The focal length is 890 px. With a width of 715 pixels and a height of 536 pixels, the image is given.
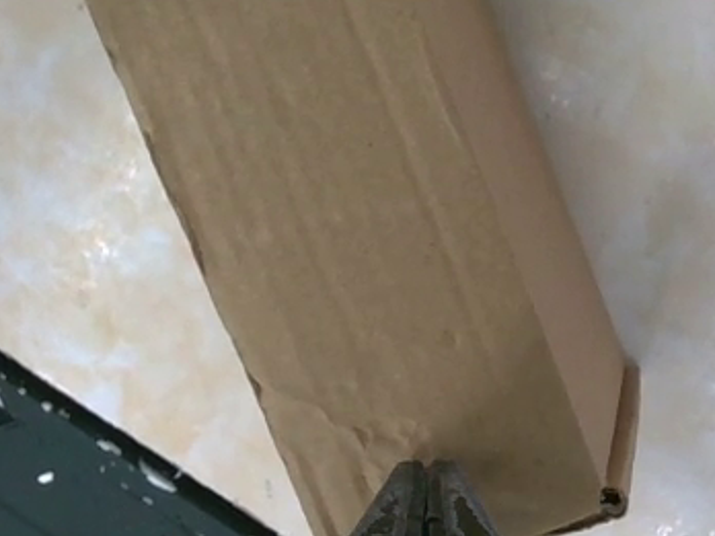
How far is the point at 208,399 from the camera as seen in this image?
0.274 meters

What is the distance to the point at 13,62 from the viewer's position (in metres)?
0.277

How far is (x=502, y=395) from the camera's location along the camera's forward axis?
145mm

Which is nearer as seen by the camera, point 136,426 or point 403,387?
point 403,387

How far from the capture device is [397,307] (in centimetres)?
14.7

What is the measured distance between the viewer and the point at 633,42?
22.3cm

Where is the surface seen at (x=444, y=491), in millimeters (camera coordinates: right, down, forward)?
(12, 31, 119)

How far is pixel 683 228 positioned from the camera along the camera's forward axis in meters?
0.224

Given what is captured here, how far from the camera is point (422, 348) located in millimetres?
147

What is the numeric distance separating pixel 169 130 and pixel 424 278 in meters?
0.049

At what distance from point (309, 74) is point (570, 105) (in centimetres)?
10.4

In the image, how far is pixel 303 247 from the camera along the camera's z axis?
0.150m

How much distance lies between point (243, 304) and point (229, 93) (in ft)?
0.113

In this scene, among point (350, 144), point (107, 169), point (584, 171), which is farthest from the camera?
point (107, 169)

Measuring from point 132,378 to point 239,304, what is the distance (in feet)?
0.457

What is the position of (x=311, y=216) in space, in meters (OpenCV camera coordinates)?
(-0.007, -0.008, 0.149)

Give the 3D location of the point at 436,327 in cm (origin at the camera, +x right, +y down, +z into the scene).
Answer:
(1.3, 1.0, 14.6)

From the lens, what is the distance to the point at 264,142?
14.9cm

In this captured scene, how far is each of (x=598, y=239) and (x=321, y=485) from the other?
0.375ft

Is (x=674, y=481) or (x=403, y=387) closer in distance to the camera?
(x=403, y=387)

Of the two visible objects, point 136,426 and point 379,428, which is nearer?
point 379,428

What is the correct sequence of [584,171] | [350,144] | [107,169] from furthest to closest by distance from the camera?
[107,169] → [584,171] → [350,144]

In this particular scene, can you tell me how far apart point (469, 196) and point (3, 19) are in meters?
0.189
